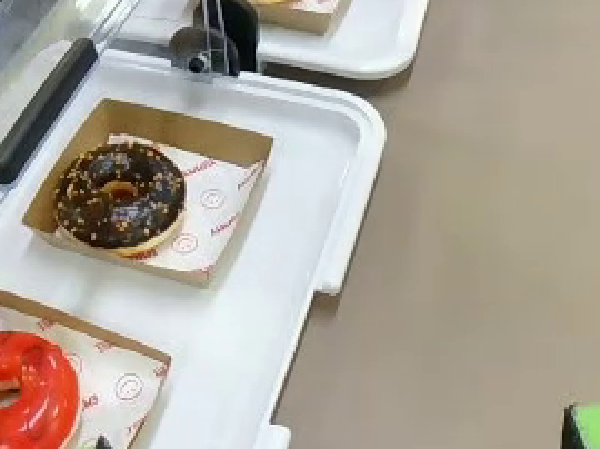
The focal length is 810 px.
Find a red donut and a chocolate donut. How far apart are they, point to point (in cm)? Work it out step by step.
Red donut: pixel (12, 434), depth ≈ 43.0 cm
Chocolate donut: pixel (121, 196), depth ≈ 54.3 cm
Gap in the image plane ≈ 14.3 cm
Depth gap = 54.3 - 43.0 = 11.3 cm
Distance = sqrt(gap in the image plane^2 + depth gap^2) = sqrt(14.3^2 + 11.3^2) = 18.2 cm
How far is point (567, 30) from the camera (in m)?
0.712
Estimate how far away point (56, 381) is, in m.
0.453
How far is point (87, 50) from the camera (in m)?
0.393
